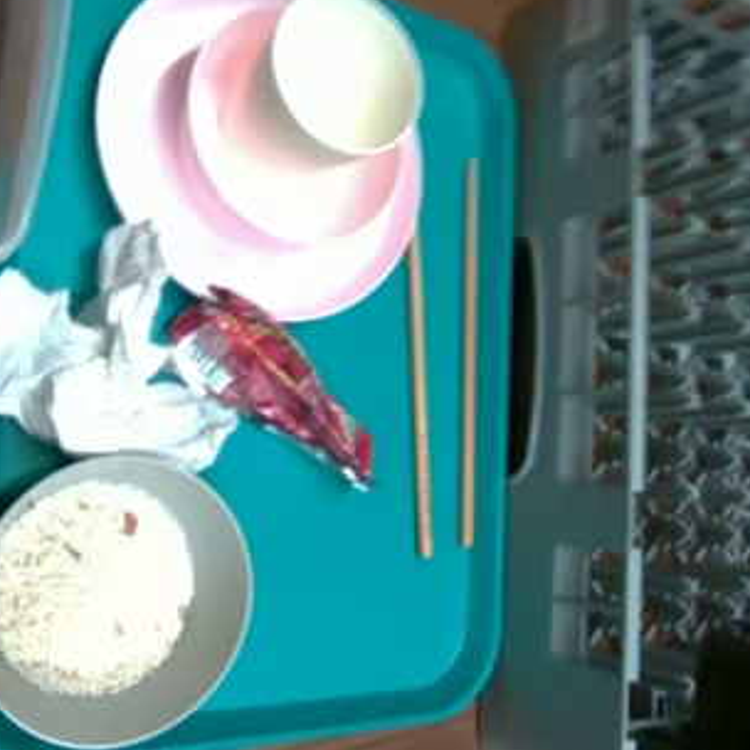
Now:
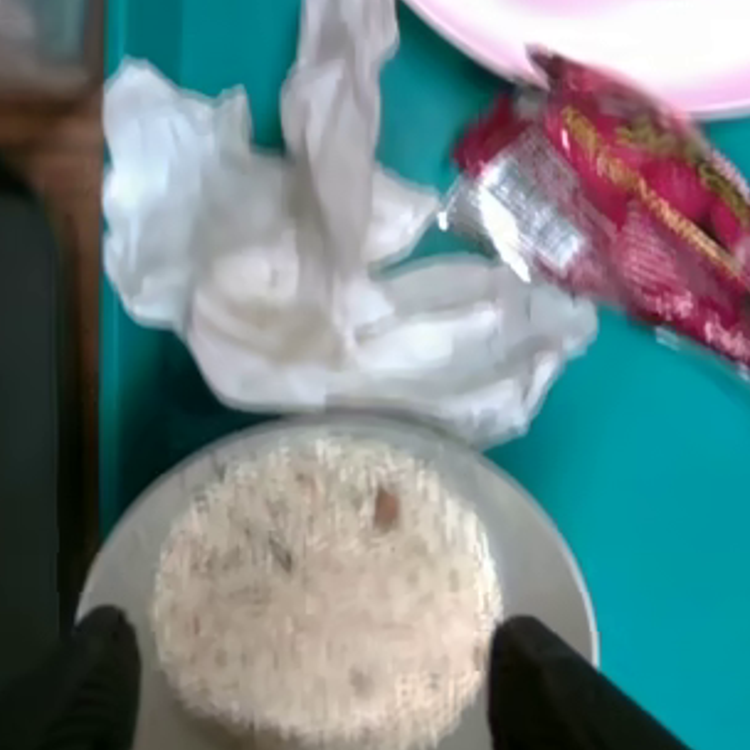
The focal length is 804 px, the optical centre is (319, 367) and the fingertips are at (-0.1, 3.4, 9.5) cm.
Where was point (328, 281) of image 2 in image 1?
[124, 386]
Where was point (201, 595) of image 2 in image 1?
[20, 582]
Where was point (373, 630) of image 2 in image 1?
[125, 597]
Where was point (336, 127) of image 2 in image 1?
[137, 312]
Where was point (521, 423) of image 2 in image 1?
[209, 463]
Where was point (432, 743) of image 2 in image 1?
[156, 667]
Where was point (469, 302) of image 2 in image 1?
[182, 403]
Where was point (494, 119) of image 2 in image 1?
[189, 315]
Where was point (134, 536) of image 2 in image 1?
out of view
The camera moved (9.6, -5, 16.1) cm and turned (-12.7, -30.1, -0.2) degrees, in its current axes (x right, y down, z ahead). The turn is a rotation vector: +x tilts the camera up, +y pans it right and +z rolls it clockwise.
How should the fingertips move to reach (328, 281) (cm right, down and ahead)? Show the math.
In image 1: (124, 386)
Lens distortion: small
With the camera's turn undone = (124, 386) rotated by (12.7, 30.1, 0.2) degrees = (559, 200)
Shift in x = 559 − 328 = 231 px
Pixels from centre = 559 − 319 = 240 px
Depth = (focal length × move right − pixels from centre × move ahead) ÷ shift = (804 × 9.6 − 240 × 16.1) ÷ 231 = (7718.4 − 3864) ÷ 231 = 3854.4 ÷ 231 = 16.7 cm
Right of the camera = (x − centre x) × depth ÷ focal length = (328 − 319) × 16.7 ÷ 804 = 0.2 cm
Down from the camera = (y − centre y) × depth ÷ focal length = (281 − 367) × 16.7 ÷ 804 = -1.8 cm
Offset = (right, down, depth) − fingertips = (0.2, -1.8, 16.7) − (-0.1, 3.4, 9.5) = (0.3, -5.2, 7.2) cm
If I closed now, would that point be between the fingertips? no
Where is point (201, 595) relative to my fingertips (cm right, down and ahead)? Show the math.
In image 1: (20, 582)
Lens distortion: small
With the camera's turn undone = (20, 582) rotated by (12.7, 30.1, 0.2) degrees = (460, 389)
Shift in x = 460 − 201 = 259 px
Pixels from centre = 460 − 319 = 141 px
Depth = (focal length × move right − pixels from centre × move ahead) ÷ shift = (804 × 9.6 − 141 × 16.1) ÷ 259 = (7718.4 − 2270.1) ÷ 259 = 5448.3 ÷ 259 = 21.0 cm
Right of the camera = (x − centre x) × depth ÷ focal length = (201 − 319) × 21.0 ÷ 804 = -3.1 cm
Down from the camera = (y − centre y) × depth ÷ focal length = (595 − 367) × 21.0 ÷ 804 = 6.0 cm
Offset = (right, down, depth) − fingertips = (-3.1, 6.0, 21.0) − (-0.1, 3.4, 9.5) = (-3.0, 2.6, 11.5) cm
If I closed now, would that point be between the fingertips? no
